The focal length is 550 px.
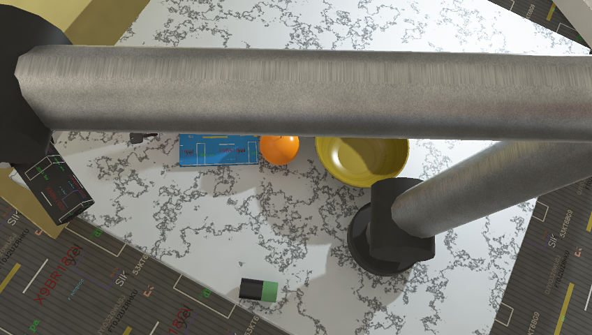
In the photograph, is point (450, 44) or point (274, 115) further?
point (450, 44)

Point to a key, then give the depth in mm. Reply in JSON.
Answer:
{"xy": [139, 137], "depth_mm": 996}

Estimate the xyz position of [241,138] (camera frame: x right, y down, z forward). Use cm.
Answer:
(-10.0, -5.3, 100.5)

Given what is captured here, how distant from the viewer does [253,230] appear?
95.4 cm

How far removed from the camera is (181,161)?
97.7 centimetres

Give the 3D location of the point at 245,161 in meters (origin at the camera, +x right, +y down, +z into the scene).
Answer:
(-0.092, -0.011, 0.989)

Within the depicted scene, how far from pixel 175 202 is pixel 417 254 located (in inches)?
16.64

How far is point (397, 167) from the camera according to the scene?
3.215 ft

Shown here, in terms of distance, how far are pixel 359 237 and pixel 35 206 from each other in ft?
2.914

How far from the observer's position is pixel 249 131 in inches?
18.73

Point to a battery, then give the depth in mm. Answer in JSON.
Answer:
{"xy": [258, 289], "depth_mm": 885}

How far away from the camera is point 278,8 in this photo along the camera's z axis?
3.729ft

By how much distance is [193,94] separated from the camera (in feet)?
1.487

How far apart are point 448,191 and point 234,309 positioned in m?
1.006

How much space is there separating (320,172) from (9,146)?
1.985 ft

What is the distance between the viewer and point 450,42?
1.148 metres

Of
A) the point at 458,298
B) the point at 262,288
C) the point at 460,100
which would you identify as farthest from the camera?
the point at 458,298

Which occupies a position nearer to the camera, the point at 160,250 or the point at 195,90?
the point at 195,90

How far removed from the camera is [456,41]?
115.0 centimetres
